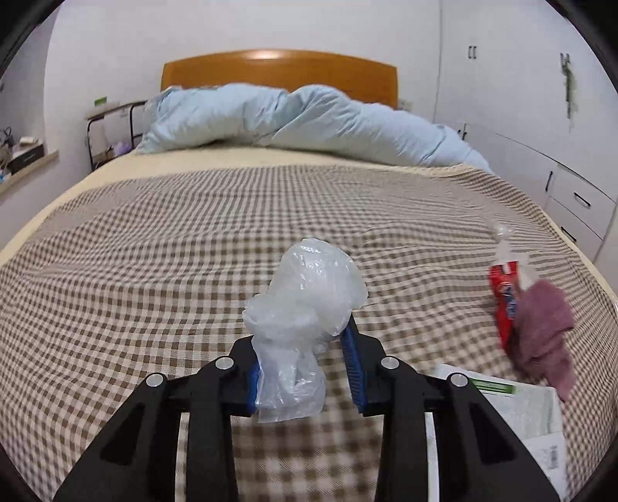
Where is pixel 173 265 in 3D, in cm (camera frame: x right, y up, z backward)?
(-14.1, -0.6, -22.5)

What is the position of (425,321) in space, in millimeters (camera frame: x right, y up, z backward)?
(105, -55, -185)

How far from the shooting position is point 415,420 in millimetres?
48

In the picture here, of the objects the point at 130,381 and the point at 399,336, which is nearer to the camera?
the point at 130,381

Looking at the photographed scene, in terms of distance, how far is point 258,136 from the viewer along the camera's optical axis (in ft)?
2.45

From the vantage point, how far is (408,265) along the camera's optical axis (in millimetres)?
250

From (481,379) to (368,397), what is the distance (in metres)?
0.13

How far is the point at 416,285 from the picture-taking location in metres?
0.22

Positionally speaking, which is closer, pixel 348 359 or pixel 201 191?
pixel 348 359

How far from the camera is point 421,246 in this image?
28.0 cm

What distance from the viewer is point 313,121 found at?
0.63 metres

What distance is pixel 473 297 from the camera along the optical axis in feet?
0.69

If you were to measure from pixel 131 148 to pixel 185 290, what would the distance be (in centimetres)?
151.9

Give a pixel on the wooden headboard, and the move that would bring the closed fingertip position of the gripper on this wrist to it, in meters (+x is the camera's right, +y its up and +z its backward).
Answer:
[278, 69], offset (-0.186, 1.349, -1.120)

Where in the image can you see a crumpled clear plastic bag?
(309, 301)

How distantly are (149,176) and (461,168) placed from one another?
93.5 cm

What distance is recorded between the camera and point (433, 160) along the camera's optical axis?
62.8 cm

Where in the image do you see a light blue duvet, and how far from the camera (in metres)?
(290, 119), 0.663 metres

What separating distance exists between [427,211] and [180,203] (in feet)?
1.41

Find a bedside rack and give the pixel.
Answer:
(112,131)

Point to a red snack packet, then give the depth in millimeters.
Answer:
[504,304], 170 millimeters

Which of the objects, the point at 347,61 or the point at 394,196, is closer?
the point at 394,196

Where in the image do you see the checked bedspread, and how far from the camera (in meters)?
(154, 278), 0.206 meters
